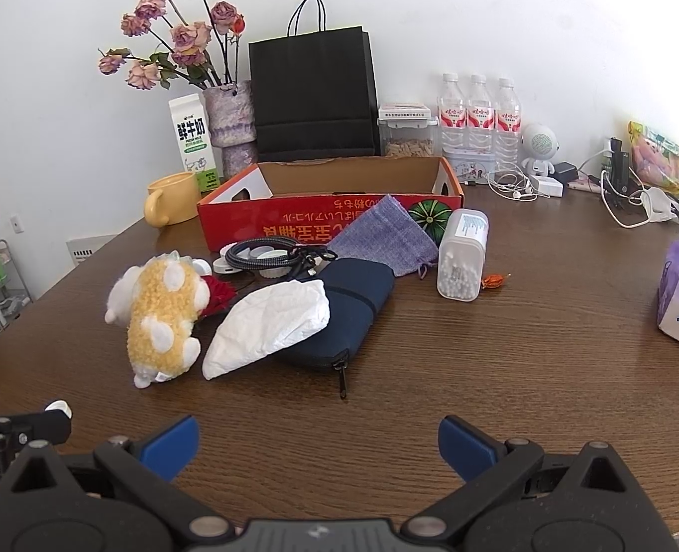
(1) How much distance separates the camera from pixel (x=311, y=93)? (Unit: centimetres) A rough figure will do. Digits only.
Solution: 70
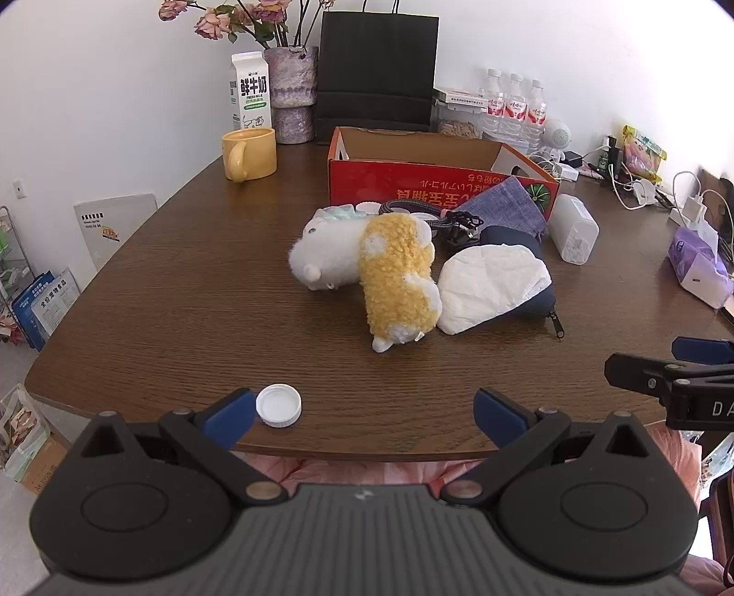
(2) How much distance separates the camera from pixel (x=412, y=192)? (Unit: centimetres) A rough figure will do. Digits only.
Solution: 43
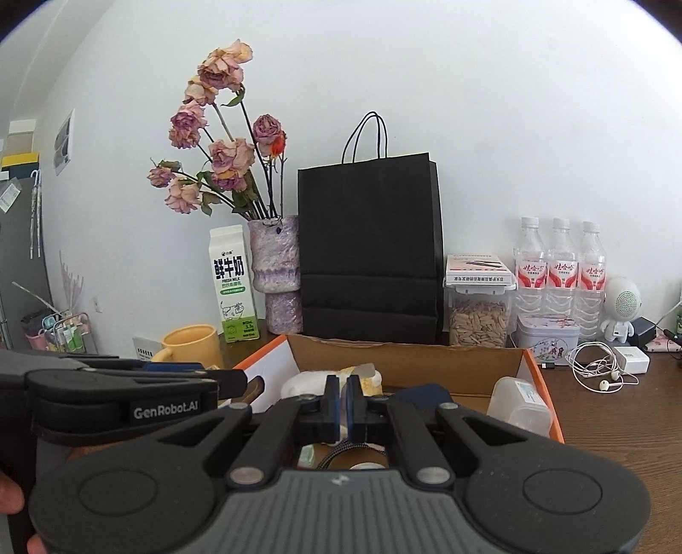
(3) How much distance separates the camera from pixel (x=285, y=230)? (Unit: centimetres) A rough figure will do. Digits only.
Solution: 58
